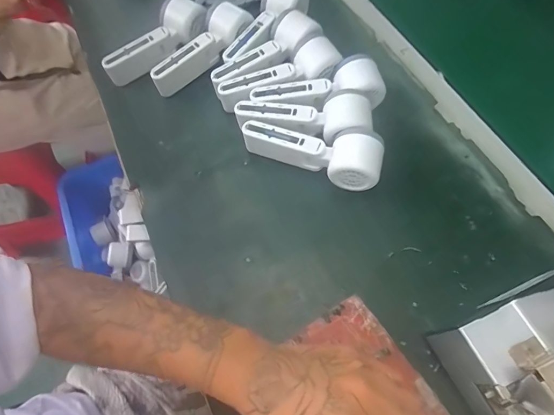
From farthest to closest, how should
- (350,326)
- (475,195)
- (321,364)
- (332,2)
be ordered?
(332,2), (475,195), (350,326), (321,364)

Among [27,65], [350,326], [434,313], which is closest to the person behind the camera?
[350,326]

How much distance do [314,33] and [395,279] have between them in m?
0.333

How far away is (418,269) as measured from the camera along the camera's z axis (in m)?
0.400

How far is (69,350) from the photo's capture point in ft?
0.972

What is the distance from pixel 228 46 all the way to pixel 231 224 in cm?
25.6

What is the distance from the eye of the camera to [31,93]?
765 mm

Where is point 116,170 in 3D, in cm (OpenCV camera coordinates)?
(-43.7, -10.1, 96.3)

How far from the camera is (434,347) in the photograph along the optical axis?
0.354 meters

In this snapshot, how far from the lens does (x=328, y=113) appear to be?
17.05 inches

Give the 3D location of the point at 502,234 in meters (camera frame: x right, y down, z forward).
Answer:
(0.249, 0.030, 0.406)

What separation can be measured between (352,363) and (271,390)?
63 mm

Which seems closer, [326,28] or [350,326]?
[350,326]

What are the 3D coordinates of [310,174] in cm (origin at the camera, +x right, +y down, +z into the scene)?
(4.1, -4.0, 43.8)

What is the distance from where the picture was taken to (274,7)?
510mm

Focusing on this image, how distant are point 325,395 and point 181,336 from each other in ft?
0.391

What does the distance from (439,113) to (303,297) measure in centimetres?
29.4

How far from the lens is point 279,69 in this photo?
46.4 centimetres

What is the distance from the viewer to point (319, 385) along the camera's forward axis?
0.252m

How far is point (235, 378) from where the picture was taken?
272 millimetres

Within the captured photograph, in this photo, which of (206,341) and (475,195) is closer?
(206,341)

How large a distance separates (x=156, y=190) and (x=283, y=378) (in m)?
0.277
